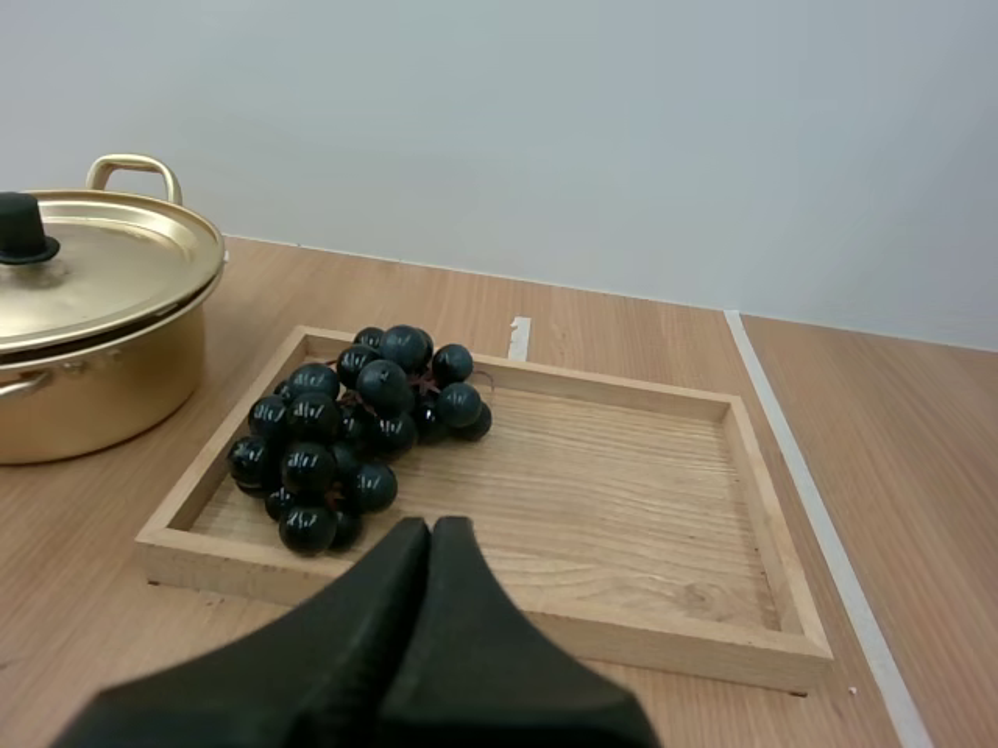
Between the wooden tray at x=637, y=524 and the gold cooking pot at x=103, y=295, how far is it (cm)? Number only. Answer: 26.2
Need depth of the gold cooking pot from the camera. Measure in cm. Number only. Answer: 26.6
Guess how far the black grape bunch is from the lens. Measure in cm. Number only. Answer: 22.8
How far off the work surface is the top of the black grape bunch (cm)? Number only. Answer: 6.6
